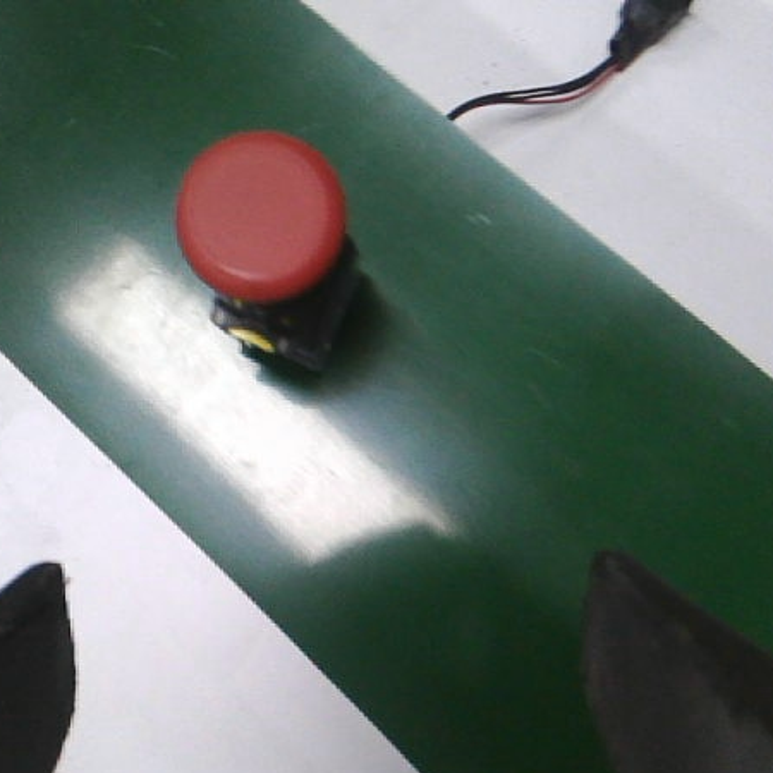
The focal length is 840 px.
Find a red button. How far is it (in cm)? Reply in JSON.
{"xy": [260, 196], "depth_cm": 19.0}
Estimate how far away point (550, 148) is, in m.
0.33
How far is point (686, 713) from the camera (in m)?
0.09
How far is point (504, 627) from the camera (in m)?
0.23
